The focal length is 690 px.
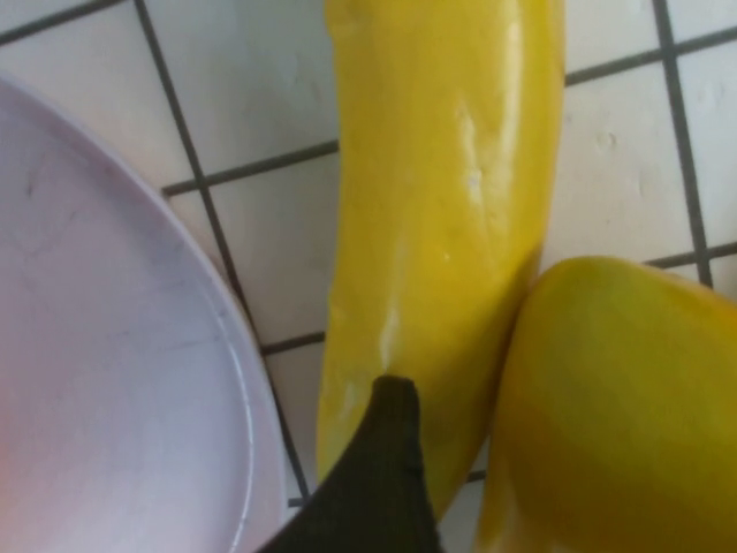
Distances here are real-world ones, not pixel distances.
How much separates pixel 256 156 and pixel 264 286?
1.12 inches

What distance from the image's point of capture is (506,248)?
0.107m

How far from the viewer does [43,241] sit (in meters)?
0.155

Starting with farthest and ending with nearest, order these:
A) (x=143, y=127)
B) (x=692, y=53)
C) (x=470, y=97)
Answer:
(x=143, y=127) > (x=692, y=53) > (x=470, y=97)

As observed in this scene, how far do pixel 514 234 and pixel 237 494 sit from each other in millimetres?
98

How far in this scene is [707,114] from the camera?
12.9cm

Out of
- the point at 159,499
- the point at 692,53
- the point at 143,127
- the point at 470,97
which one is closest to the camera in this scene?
the point at 470,97

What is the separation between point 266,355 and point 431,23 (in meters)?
0.086

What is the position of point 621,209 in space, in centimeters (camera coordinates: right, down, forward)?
(5.0, -1.5, 13.6)

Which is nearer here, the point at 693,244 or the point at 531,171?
the point at 531,171

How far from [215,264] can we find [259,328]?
0.68 inches

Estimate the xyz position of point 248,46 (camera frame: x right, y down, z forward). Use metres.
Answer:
(-0.023, -0.048, 0.140)

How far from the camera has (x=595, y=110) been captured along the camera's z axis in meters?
0.132

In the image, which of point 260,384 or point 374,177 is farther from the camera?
point 260,384

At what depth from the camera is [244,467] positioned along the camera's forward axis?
0.163 m

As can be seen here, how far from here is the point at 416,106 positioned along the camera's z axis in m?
0.101

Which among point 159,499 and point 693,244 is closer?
point 693,244

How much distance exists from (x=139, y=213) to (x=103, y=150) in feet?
0.048

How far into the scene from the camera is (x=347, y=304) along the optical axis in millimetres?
115

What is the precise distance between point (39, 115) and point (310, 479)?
0.327 feet

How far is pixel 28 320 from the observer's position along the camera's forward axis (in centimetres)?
16.2

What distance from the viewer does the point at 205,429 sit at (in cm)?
16.2

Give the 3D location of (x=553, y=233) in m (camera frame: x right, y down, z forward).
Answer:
(0.038, -0.011, 0.140)
